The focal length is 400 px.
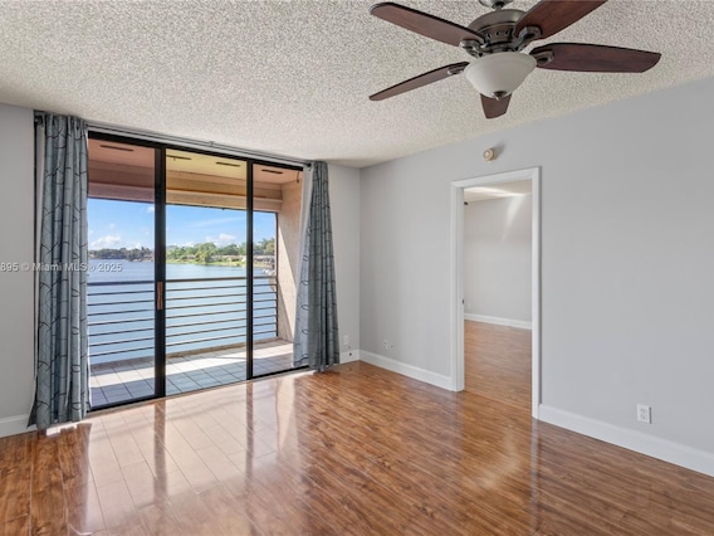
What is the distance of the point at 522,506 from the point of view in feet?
7.25

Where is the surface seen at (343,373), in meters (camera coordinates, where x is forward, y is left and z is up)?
(4.75, 0.15, -1.25)

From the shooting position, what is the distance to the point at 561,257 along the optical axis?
10.8ft

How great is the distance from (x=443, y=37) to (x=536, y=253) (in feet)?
7.86

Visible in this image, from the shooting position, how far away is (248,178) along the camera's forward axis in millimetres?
4497

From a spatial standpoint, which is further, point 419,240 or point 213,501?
point 419,240

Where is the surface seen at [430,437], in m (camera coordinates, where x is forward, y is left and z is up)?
(3.08, -0.57, -1.31)

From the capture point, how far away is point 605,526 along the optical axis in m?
2.04

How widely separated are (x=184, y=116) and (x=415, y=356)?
3.36m

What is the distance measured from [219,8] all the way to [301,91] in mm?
953

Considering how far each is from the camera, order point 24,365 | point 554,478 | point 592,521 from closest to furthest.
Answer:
1. point 592,521
2. point 554,478
3. point 24,365

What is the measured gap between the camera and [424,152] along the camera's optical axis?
4449 millimetres

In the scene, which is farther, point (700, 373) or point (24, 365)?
point (24, 365)

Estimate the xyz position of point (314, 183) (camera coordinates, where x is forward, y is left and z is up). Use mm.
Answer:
(4798, 504, 1024)

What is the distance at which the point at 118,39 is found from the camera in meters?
2.13

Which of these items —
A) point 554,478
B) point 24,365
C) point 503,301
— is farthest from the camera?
point 503,301

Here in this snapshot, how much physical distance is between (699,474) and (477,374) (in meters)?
2.29

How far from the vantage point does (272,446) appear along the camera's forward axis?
9.63 ft

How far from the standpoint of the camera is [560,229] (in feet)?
10.8

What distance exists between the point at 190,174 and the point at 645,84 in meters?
5.11

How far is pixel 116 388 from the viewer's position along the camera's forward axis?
414 centimetres

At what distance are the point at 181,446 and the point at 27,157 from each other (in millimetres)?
2556

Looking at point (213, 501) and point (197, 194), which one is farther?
point (197, 194)
